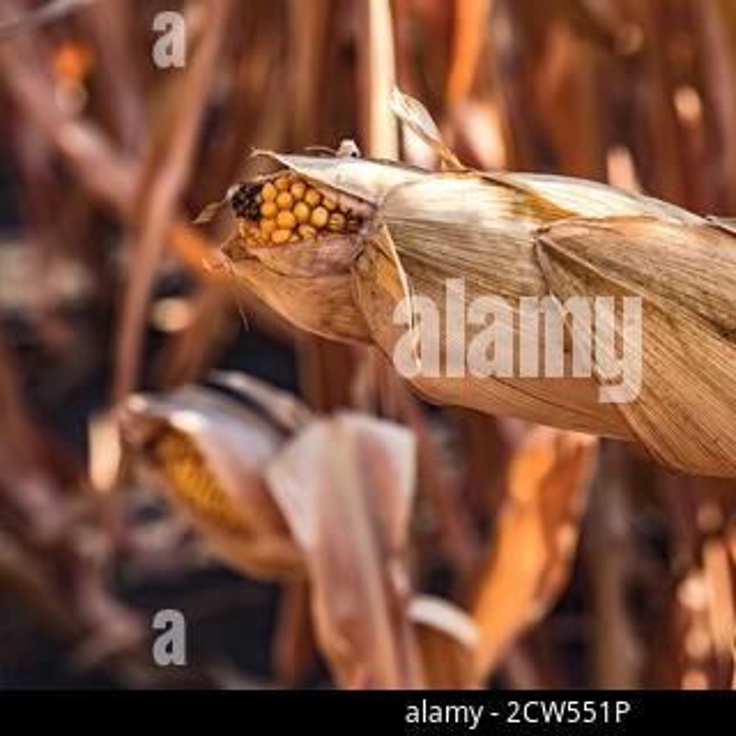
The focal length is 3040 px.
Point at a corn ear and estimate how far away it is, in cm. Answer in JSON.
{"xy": [219, 472], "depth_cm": 123.9}
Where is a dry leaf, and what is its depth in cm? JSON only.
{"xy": [532, 539], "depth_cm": 132.7}
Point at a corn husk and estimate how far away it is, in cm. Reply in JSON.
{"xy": [707, 334], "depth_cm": 81.3}
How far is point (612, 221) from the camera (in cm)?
80.4
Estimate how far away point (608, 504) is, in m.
1.59
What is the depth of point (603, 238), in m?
0.80
